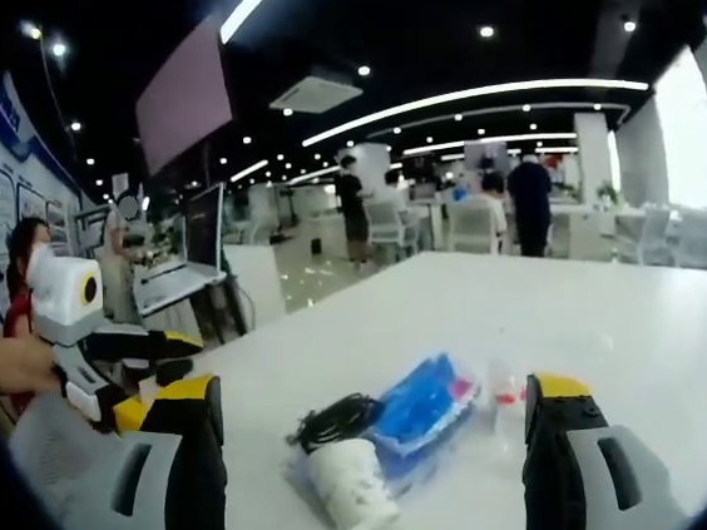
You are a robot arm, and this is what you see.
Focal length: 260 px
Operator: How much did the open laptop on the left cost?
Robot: The photo can't tell me what the laptop cost.
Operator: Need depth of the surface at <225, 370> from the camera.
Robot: About 46.0 centimeters
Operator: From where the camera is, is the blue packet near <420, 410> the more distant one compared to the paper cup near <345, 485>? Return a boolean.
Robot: True
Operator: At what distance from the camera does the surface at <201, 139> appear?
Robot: About 56.1 centimeters
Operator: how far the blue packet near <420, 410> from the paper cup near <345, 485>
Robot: About 14.4 centimeters
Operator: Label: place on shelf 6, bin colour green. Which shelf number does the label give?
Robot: Shelf 6.
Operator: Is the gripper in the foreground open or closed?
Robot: It is open.
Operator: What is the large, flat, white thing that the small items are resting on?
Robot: It is a white tabletop.
